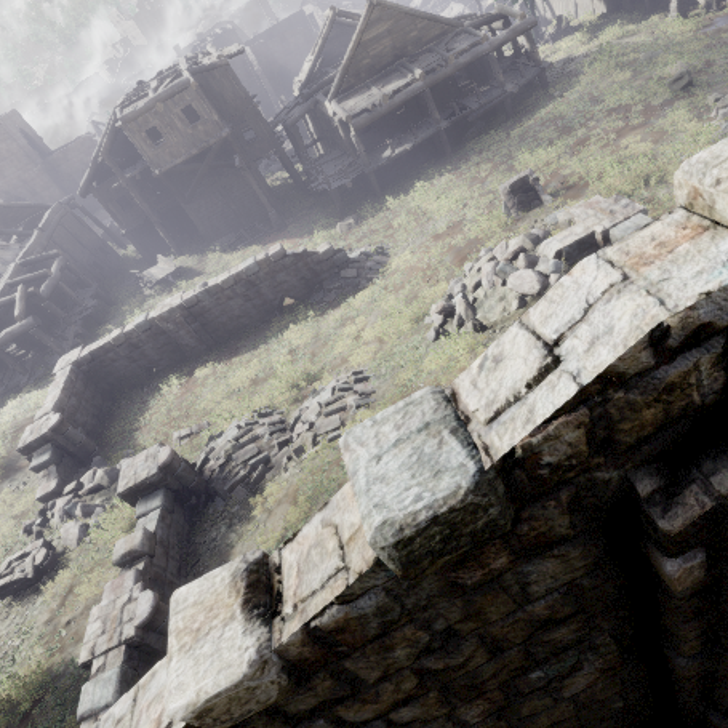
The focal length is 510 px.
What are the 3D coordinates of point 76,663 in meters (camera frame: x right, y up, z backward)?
(-6.67, -7.04, -12.22)

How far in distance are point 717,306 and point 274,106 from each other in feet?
228

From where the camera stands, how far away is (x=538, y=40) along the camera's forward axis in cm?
4025

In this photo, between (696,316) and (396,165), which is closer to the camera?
(696,316)

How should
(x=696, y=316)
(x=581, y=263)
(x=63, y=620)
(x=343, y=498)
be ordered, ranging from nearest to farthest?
(x=696, y=316) → (x=581, y=263) → (x=343, y=498) → (x=63, y=620)

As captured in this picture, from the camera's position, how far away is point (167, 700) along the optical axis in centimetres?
269

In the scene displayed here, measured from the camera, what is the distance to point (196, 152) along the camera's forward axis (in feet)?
106

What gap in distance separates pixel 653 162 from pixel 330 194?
65.9 ft

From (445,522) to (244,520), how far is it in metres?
12.4

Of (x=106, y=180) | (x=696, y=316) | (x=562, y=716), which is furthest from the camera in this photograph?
(x=106, y=180)

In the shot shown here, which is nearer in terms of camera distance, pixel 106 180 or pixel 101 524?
pixel 101 524

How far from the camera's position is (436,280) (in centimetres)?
1841

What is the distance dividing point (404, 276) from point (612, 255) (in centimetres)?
1827

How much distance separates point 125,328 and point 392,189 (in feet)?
54.7

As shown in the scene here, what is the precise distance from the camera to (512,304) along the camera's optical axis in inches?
513

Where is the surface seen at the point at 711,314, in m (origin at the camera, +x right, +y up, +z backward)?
(1.47, 0.21, -2.05)

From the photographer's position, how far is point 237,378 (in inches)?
776

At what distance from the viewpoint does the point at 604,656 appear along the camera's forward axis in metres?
3.78

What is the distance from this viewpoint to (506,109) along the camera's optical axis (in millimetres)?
30010

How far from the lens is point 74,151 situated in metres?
57.8

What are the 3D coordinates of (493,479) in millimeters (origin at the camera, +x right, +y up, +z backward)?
(589, -521, -2221)

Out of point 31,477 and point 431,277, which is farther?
point 31,477

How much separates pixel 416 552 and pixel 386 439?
60cm
